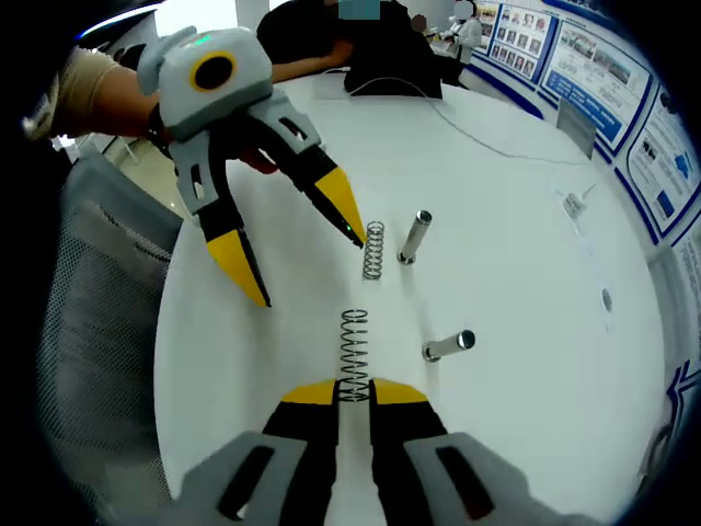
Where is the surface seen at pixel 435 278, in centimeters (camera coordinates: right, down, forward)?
(7.1, 0.7, 19.7)

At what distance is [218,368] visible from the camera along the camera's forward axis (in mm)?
151

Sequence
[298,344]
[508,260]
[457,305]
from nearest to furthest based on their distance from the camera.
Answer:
[298,344] < [457,305] < [508,260]

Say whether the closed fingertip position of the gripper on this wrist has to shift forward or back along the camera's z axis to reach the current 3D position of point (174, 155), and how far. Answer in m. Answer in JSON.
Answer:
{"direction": "back", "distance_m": 0.021}

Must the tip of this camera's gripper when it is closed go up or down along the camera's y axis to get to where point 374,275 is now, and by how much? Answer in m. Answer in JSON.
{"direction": "up", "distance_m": 0.058}

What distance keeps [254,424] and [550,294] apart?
32.0 centimetres

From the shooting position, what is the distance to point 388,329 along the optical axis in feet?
0.573

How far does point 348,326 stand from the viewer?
6.86 inches

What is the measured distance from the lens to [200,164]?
0.362ft

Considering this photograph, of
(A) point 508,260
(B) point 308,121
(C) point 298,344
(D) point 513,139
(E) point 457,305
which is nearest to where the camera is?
(B) point 308,121

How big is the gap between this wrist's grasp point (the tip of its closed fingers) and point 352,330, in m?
0.049

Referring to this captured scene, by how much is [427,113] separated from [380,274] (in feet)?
1.205

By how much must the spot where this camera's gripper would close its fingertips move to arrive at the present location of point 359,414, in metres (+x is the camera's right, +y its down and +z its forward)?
(0.000, 0.043, 0.019)

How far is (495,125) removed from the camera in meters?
0.379

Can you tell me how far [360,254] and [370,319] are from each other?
5.8 centimetres

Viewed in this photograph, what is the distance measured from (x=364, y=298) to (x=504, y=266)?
0.153 meters

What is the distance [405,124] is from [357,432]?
1.352 ft

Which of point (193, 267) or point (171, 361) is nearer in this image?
point (171, 361)

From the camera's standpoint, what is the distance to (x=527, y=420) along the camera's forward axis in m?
0.136

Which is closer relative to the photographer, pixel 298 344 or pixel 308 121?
pixel 308 121

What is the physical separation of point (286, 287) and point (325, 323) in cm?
4.5

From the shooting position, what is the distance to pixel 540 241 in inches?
8.97

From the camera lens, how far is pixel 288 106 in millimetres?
126

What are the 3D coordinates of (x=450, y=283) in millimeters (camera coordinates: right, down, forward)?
(86, 11, 195)

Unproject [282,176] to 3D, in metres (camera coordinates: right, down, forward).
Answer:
(-0.085, -0.110, 0.246)

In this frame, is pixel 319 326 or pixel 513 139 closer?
pixel 319 326

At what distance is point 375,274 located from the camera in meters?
0.194
